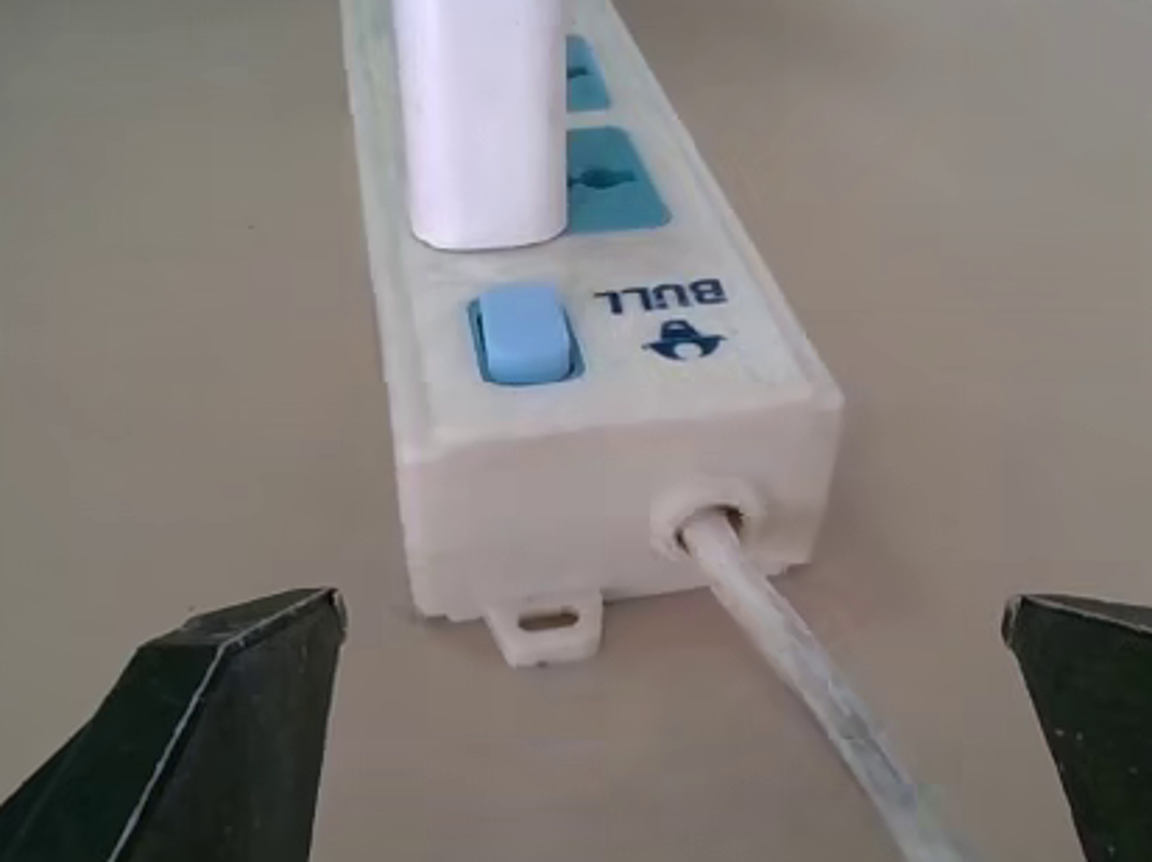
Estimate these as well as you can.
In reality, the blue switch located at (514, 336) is 1.3 cm wide.
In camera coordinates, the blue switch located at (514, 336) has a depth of 14.6 cm.
